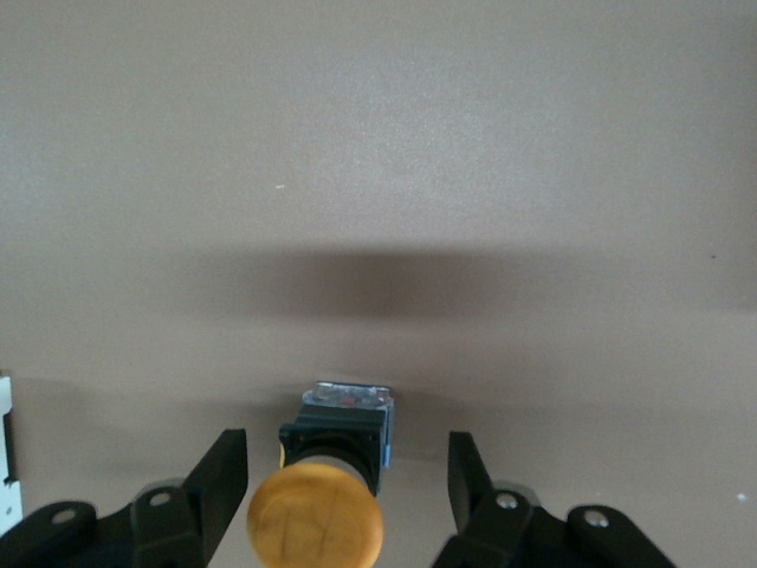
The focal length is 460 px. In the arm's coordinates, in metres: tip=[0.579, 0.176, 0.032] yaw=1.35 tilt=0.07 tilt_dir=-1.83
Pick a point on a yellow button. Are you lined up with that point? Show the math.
Yellow button: at (316, 516)
Going straight down, the gripper lands at: (351, 452)
Error right in the image ≈ -0.005 m
Error up in the image ≈ 0.002 m
Image right, in the arm's axes = (cos(yaw), sin(yaw)) = (cos(1.35), sin(1.35)) = (0.219, 0.976)
Image up, in the arm's axes = (-sin(yaw), cos(yaw)) = (-0.976, 0.219)
Move = error right × image right + error up × image up = -0.005 × (0.219, 0.976) + 0.002 × (-0.976, 0.219) = (-0.003, -0.004) m
New position = tip + move = (0.579, 0.176) + (-0.003, -0.004) = (0.576, 0.172) m
Length of the move = √((-0.003)² + (-0.004)²) = 0.005 m
Lined up (within 0.02 m)? 0.005 < 0.02, so yes
